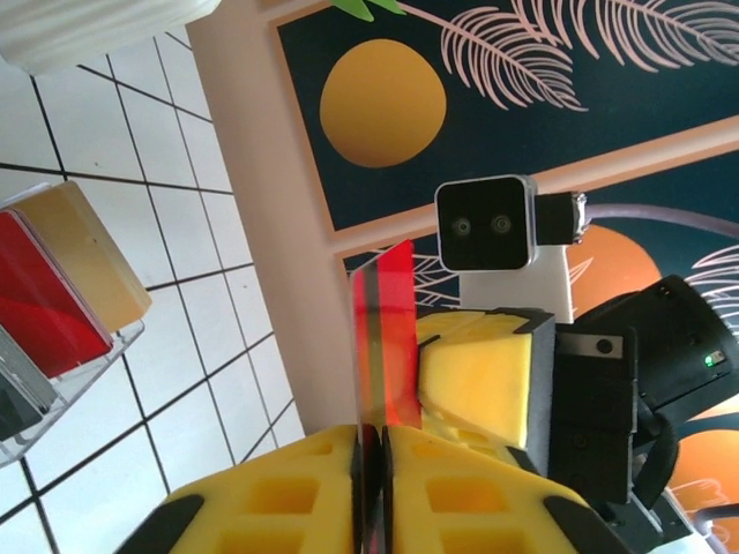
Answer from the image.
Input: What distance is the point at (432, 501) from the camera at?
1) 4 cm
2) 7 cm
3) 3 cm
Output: 2) 7 cm
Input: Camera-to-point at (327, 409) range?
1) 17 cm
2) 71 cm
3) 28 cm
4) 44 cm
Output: 2) 71 cm
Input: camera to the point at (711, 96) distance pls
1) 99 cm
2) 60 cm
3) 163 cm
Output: 2) 60 cm
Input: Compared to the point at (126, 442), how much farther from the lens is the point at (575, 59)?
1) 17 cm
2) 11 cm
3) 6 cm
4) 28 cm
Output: 4) 28 cm
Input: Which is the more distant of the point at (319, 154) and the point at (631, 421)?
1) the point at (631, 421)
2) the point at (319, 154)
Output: 2) the point at (319, 154)
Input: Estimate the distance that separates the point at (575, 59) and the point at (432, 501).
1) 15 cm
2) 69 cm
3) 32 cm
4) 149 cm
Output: 2) 69 cm
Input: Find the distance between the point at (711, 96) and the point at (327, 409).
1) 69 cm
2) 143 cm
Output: 1) 69 cm
